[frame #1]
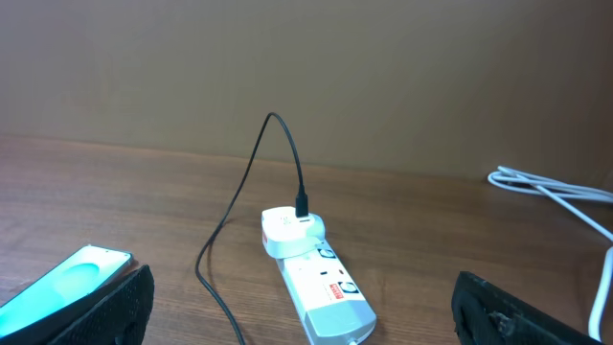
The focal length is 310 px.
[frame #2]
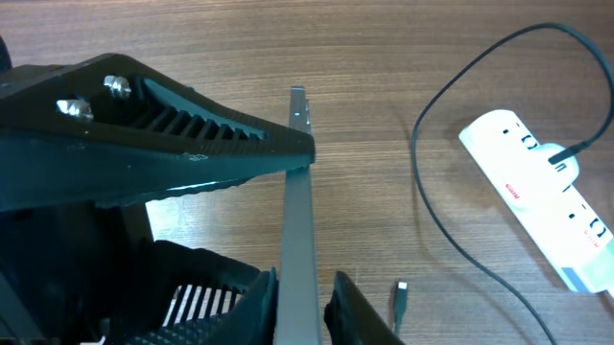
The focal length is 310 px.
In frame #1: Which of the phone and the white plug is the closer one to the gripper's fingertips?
white plug

